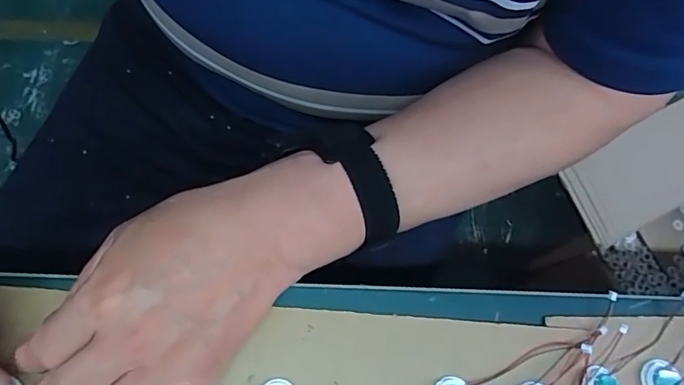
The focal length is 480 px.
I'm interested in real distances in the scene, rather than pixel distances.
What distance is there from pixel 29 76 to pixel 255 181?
1059 millimetres

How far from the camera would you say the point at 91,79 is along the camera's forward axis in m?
0.479

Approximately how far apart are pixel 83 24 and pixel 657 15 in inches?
46.65

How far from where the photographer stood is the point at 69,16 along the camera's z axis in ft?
3.622

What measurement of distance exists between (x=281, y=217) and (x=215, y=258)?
0.141ft

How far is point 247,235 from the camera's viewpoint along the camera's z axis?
0.264 metres

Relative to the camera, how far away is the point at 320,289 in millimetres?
303

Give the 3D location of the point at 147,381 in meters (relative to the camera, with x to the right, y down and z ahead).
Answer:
(-0.097, 0.094, 0.239)

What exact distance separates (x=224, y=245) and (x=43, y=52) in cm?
109.1

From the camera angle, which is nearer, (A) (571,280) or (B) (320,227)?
(B) (320,227)

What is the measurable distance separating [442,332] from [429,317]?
11mm

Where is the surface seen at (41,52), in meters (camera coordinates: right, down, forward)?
(-0.700, -0.326, 1.075)

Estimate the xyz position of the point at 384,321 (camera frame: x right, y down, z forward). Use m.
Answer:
(0.025, 0.078, 0.299)

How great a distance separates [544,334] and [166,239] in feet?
0.757

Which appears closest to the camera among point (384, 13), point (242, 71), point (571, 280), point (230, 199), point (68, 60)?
point (230, 199)

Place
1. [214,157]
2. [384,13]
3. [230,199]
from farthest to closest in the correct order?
[214,157]
[384,13]
[230,199]

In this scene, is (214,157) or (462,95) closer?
(462,95)

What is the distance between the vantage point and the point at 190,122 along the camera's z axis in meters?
0.451

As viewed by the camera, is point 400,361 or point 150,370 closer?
point 150,370

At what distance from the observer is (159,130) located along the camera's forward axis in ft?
1.474

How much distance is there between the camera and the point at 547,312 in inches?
12.38

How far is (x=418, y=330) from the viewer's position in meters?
0.300

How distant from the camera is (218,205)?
0.869ft
